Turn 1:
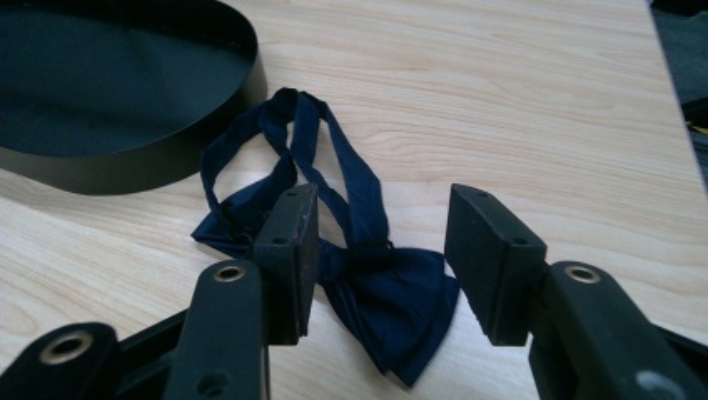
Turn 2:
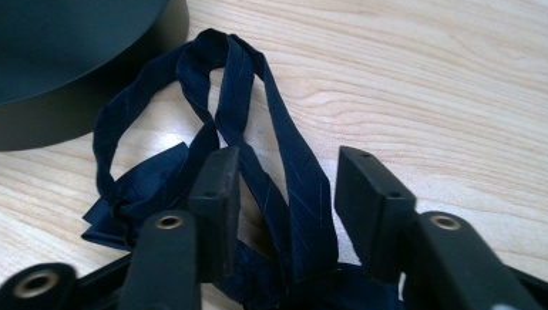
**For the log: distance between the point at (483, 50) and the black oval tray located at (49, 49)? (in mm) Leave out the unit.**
237

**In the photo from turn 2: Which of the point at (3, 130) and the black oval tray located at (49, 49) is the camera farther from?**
black oval tray located at (49, 49)

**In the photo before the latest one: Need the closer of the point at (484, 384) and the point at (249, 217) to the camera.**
point at (484, 384)

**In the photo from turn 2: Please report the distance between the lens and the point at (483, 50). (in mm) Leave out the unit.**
180

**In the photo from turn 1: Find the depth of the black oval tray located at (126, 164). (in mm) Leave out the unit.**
171

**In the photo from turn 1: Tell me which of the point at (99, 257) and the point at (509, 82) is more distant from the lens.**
point at (509, 82)

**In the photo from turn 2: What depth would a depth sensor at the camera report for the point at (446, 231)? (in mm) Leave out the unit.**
66

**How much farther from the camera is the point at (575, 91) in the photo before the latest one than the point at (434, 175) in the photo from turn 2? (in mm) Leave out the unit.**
102

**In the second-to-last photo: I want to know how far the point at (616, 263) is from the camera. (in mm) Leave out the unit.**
166

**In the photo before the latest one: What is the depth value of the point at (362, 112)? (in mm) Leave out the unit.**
227

